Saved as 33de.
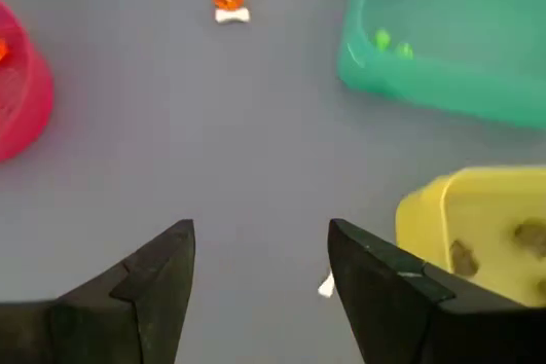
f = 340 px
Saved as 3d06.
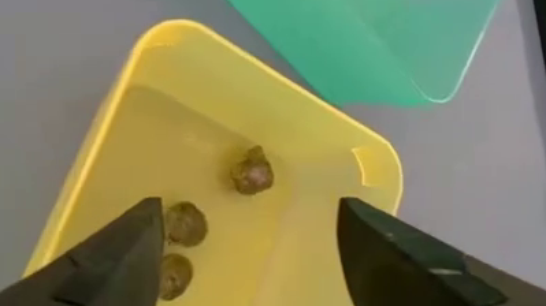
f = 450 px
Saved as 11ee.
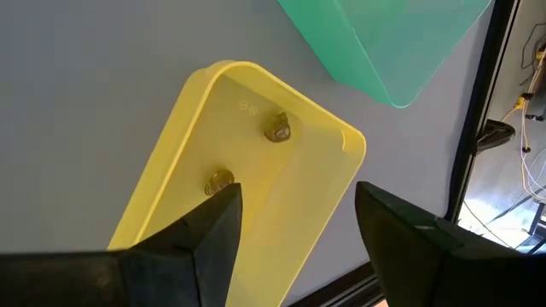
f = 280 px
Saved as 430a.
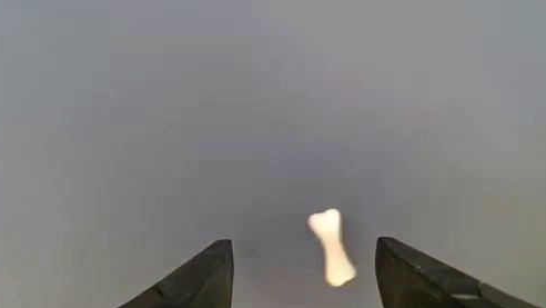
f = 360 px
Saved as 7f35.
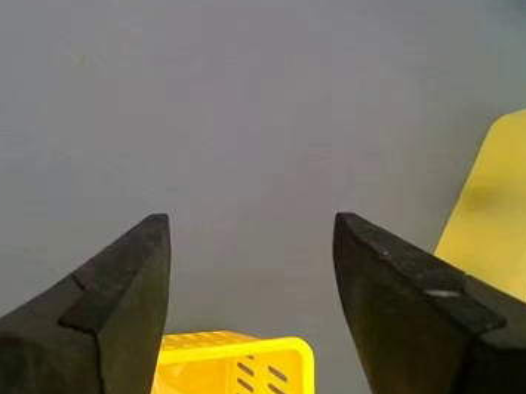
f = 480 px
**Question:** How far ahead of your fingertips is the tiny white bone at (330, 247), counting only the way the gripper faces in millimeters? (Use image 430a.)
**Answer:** 10

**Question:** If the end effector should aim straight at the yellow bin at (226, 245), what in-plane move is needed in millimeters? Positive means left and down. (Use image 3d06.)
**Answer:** [+3, +66]

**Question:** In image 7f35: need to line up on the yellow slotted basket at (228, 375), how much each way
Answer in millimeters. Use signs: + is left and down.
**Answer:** [+3, +119]

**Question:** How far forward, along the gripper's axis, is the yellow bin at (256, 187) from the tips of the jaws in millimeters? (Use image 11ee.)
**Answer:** 123

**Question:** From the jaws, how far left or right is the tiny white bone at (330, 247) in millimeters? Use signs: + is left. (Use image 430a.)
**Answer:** -10

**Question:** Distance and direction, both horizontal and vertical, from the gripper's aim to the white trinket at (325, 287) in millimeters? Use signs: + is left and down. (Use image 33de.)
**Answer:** [-51, +94]

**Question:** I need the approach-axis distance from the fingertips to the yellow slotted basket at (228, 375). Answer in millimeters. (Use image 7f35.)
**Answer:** 77

